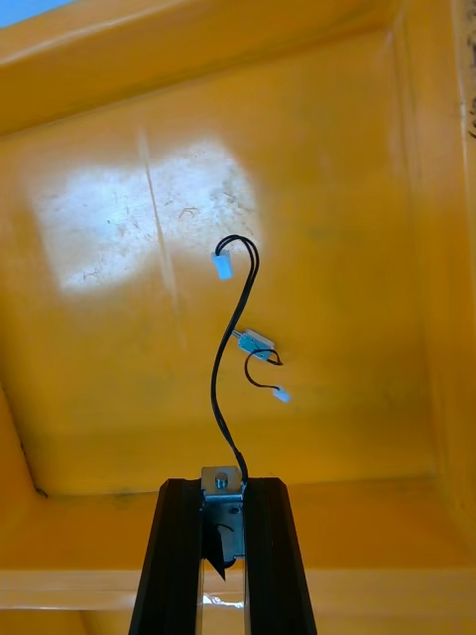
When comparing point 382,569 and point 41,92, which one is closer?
point 382,569

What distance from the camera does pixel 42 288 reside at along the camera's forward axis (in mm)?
274

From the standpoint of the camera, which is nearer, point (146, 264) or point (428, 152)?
point (428, 152)

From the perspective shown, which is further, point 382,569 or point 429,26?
point 382,569

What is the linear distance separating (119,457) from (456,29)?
12.48 inches

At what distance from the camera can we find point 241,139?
0.752 feet

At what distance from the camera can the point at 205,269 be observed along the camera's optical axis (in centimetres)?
25.0

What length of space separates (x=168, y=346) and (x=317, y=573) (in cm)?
15.8

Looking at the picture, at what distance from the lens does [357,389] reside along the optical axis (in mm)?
249

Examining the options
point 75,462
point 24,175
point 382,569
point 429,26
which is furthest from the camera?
point 75,462

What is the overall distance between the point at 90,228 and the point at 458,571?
0.28 meters

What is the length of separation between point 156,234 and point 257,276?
7.1 cm

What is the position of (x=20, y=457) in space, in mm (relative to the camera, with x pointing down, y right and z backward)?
(119, -165, -306)

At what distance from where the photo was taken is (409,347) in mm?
237

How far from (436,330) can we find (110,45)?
23.4 cm

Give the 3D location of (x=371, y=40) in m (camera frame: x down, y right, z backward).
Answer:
(-0.143, 0.076, -0.206)

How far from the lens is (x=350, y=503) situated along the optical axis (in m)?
0.25

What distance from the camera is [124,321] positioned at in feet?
0.88

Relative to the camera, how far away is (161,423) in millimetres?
281

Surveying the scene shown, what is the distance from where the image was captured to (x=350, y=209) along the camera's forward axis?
0.744 ft

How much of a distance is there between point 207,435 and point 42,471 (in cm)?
14.6

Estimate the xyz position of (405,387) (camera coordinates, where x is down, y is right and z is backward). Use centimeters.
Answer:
(5.0, 11.1, -24.3)

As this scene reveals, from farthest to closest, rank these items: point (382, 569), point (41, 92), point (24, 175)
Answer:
point (24, 175) > point (41, 92) > point (382, 569)
